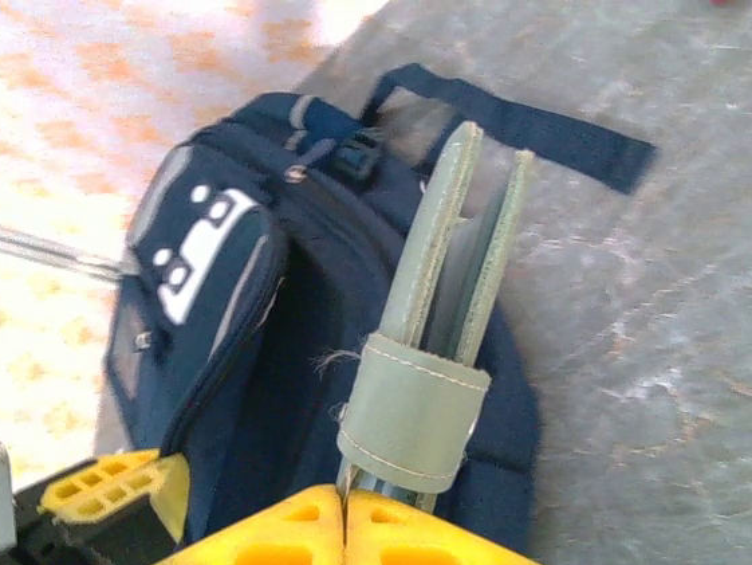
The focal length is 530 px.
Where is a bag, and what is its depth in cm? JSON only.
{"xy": [232, 287], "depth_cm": 33.5}
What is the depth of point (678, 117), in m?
0.25
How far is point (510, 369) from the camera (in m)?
0.27
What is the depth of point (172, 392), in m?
0.37
